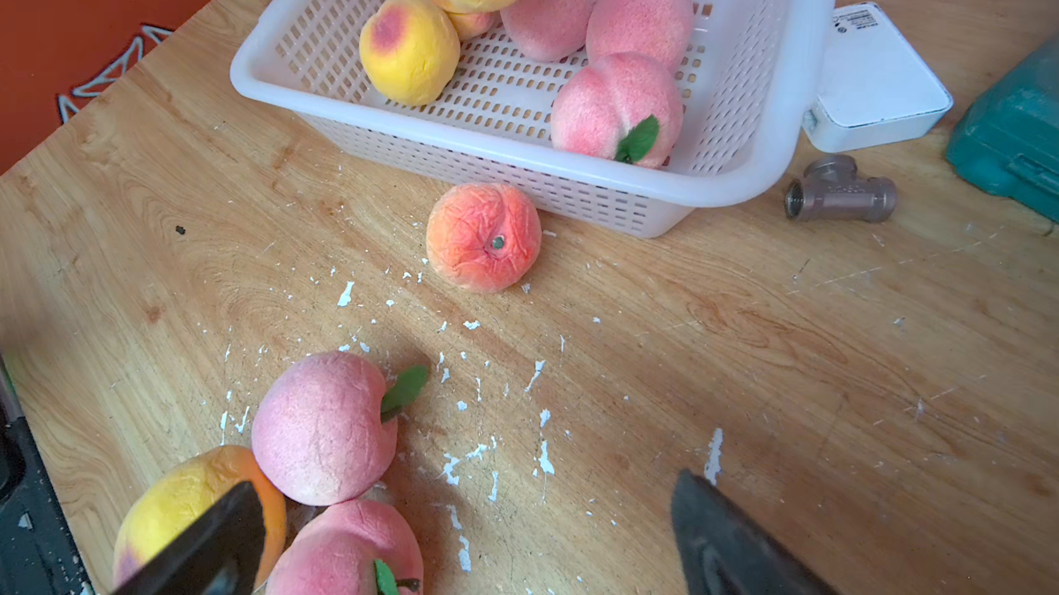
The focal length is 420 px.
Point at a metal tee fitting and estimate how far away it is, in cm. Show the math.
Position in the image: (829, 193)
Opposite edges: (840, 218), (841, 155)
Span in pixels = sqrt((841 - 840)**2 + (218 - 155)**2) = 63 px
Physical span ~ 3.7 cm
Distance = focal length * physical span / span in pixels = 420 * 3.7 / 63 = 24.7 cm
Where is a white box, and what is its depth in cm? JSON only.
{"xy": [883, 101], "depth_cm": 27.3}
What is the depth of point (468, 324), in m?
0.291
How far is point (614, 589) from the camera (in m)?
0.212
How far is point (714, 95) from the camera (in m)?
0.311
